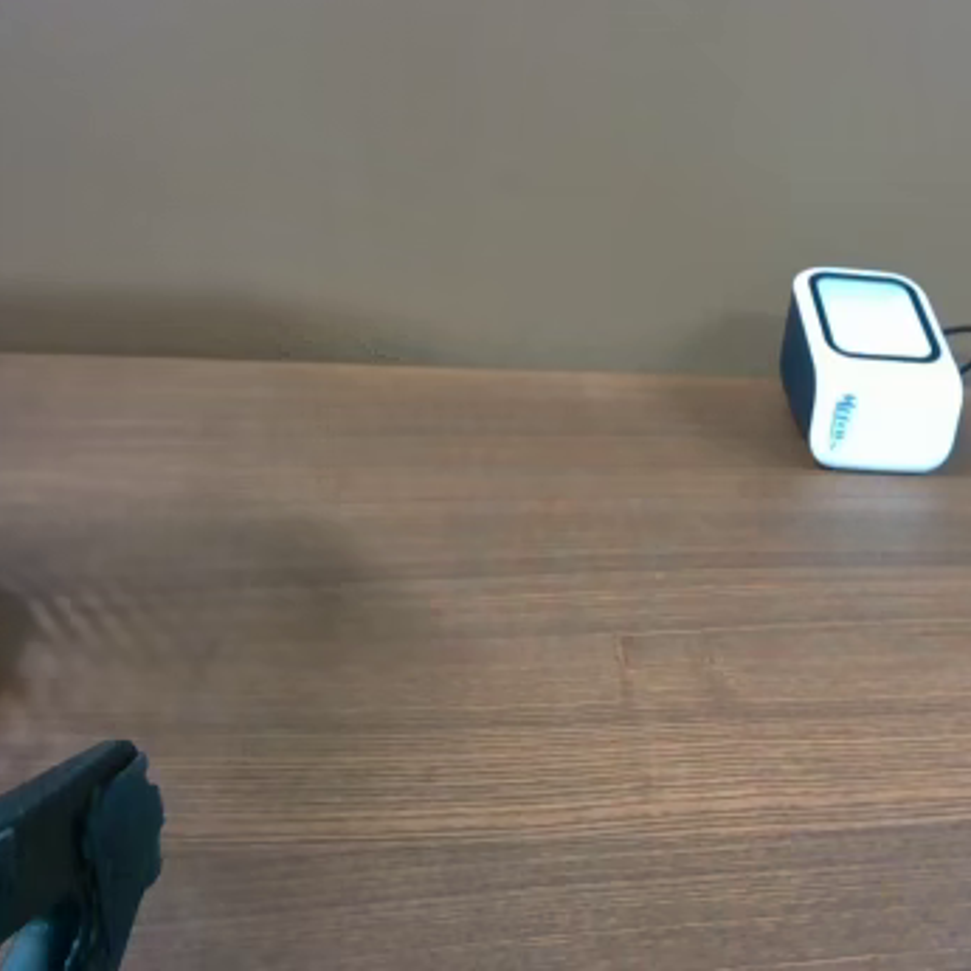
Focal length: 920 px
width of the small white box near <871, 375> in scene ... 10.6 centimeters
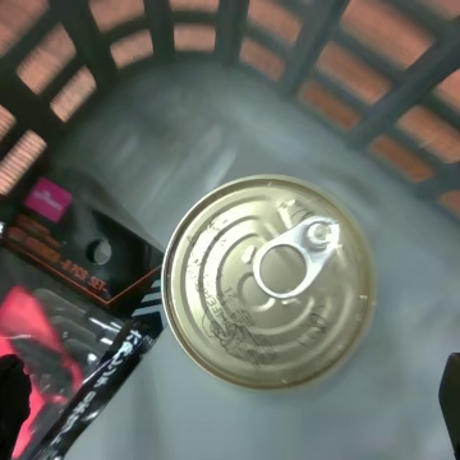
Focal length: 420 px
width of the pull-tab tin can near <267, 279> in scene ... 9.1 centimeters
